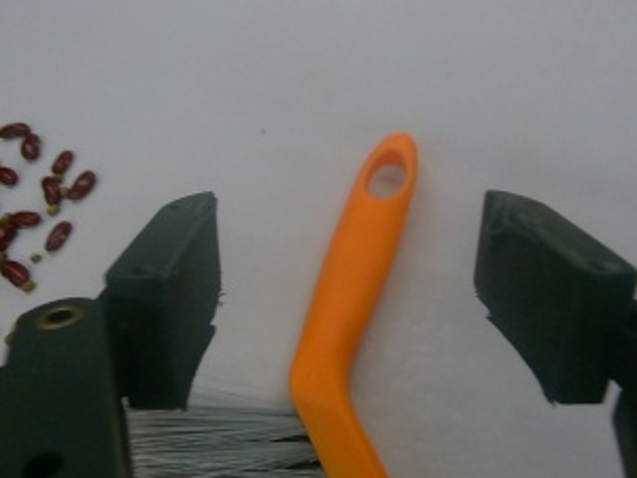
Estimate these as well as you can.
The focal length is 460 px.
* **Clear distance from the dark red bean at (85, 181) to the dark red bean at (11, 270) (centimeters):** 3.5
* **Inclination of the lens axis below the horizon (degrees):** 61
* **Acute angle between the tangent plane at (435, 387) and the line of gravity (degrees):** 90
